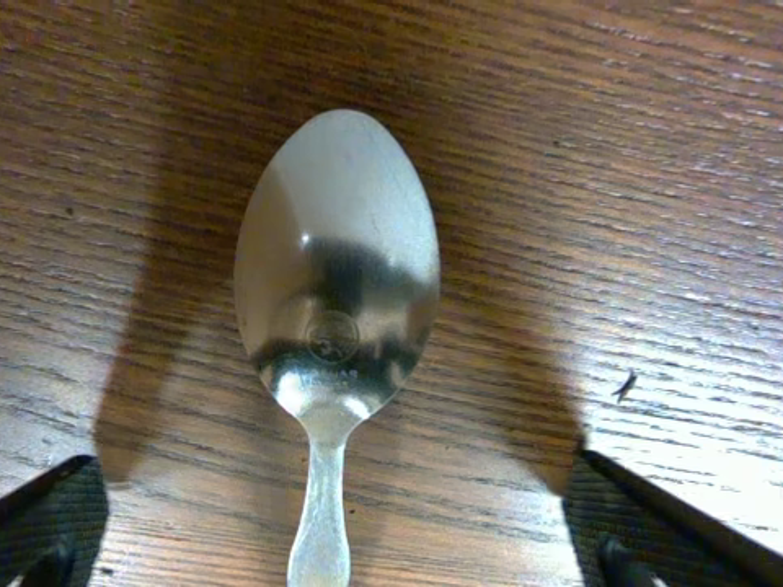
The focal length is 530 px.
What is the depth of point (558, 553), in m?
0.105
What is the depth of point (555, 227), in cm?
7.8
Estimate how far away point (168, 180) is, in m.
0.077
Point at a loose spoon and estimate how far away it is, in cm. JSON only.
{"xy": [340, 268], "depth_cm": 7.2}
